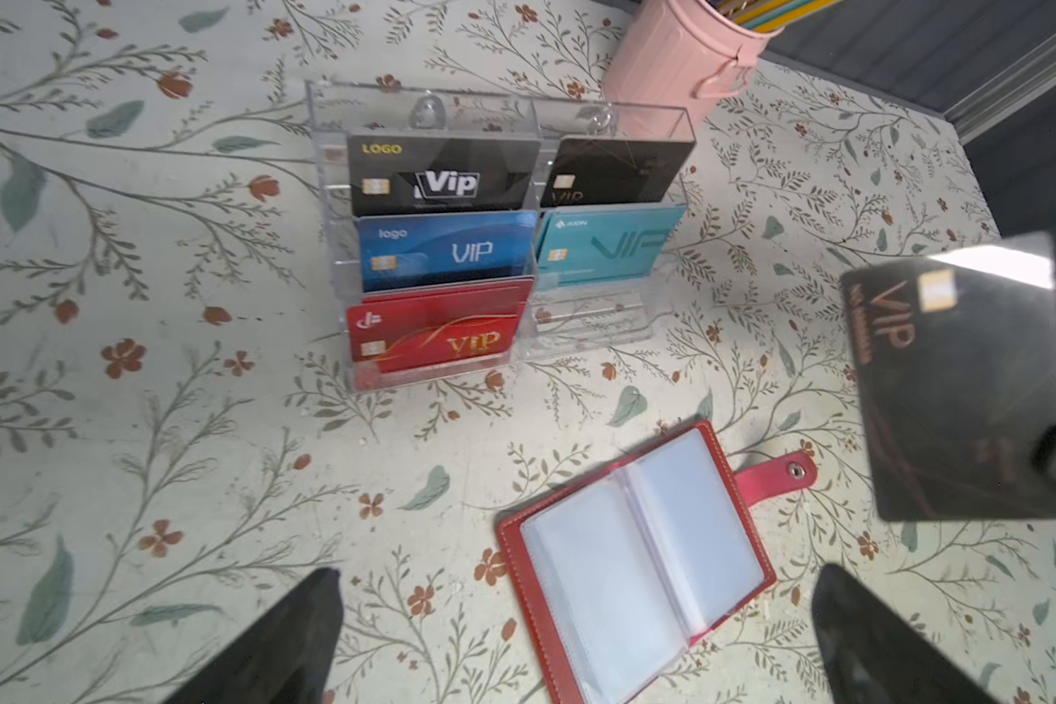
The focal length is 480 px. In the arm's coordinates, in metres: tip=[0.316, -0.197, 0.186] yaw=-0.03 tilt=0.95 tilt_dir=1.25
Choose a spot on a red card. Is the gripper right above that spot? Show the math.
Red card: at (457, 322)
Spot straight below the gripper: (439, 571)
Offset right in the picture: about -0.007 m (as if seen from straight overhead; perspective puts the point's pixel right of the landing spot)
Offset up in the picture: about 0.111 m
Picture right, in the arm's axes = (cos(yaw), sin(yaw)) = (cos(-0.03), sin(-0.03)) = (1.000, -0.030)
Picture up, in the arm's axes = (-sin(yaw), cos(yaw)) = (0.030, 1.000)
Move = offset right * picture right + offset up * picture up = -0.007 * (1.000, -0.030) + 0.111 * (0.030, 1.000) = (-0.004, 0.111) m
Goal = tip + move = (0.316, -0.197) + (-0.004, 0.111) = (0.312, -0.086) m
Length of the move = sqrt((-0.004)^2 + 0.111^2) = 0.111 m
Lined up (within 0.02 m)? 0.111 >= 0.02, so no
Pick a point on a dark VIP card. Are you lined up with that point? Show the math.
Dark VIP card: at (604, 171)
Spot straight below the gripper: (439, 571)
Offset right in the picture: about 0.057 m
Offset up in the picture: about 0.187 m
Picture right, in the arm's axes = (cos(yaw), sin(yaw)) = (cos(-0.03), sin(-0.03)) = (1.000, -0.030)
Picture up, in the arm's axes = (-sin(yaw), cos(yaw)) = (0.030, 1.000)
Move = offset right * picture right + offset up * picture up = 0.057 * (1.000, -0.030) + 0.187 * (0.030, 1.000) = (0.063, 0.185) m
Goal = tip + move = (0.316, -0.197) + (0.063, 0.185) = (0.379, -0.012) m
Length of the move = sqrt(0.063^2 + 0.185^2) = 0.195 m
Lined up (within 0.02 m)? 0.195 >= 0.02, so no
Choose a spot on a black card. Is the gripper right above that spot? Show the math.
Black card: at (953, 318)
Spot straight below the gripper: (439, 571)
Offset right in the picture: about 0.124 m
Offset up in the picture: about 0.070 m
Picture right, in the arm's axes = (cos(yaw), sin(yaw)) = (cos(-0.03), sin(-0.03)) = (1.000, -0.030)
Picture up, in the arm's axes = (-sin(yaw), cos(yaw)) = (0.030, 1.000)
Move = offset right * picture right + offset up * picture up = 0.124 * (1.000, -0.030) + 0.070 * (0.030, 1.000) = (0.126, 0.066) m
Goal = tip + move = (0.316, -0.197) + (0.126, 0.066) = (0.442, -0.131) m
Length of the move = sqrt(0.126^2 + 0.066^2) = 0.142 m
Lined up (within 0.02 m)? 0.142 >= 0.02, so no
